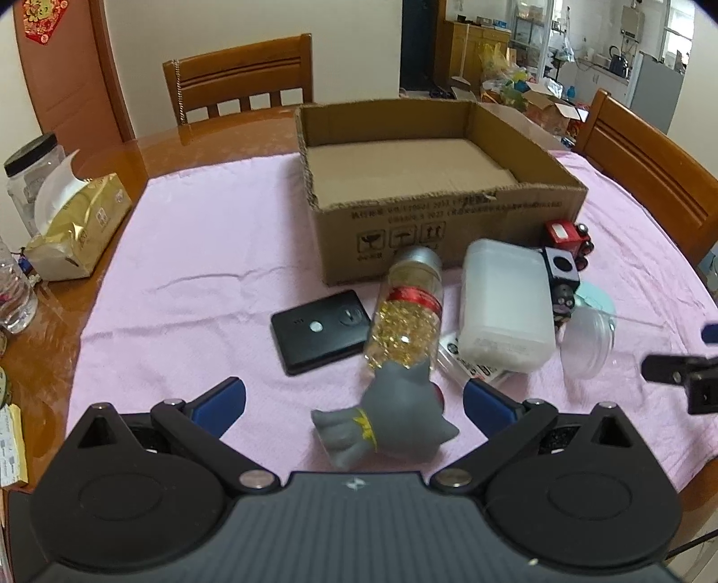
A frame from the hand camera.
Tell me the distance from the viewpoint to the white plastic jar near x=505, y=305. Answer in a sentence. The white plastic jar near x=505, y=305 is at a depth of 190mm.
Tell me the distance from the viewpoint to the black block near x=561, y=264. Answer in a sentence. The black block near x=561, y=264 is at a depth of 224mm.
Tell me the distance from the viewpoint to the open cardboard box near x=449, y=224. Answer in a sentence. The open cardboard box near x=449, y=224 is at a depth of 239mm.
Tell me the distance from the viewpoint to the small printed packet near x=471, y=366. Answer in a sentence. The small printed packet near x=471, y=366 is at a depth of 209mm.
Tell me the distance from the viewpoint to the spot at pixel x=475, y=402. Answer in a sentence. The spot at pixel x=475, y=402 is at a depth of 123mm.
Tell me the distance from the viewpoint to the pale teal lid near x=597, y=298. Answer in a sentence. The pale teal lid near x=597, y=298 is at a depth of 230mm.
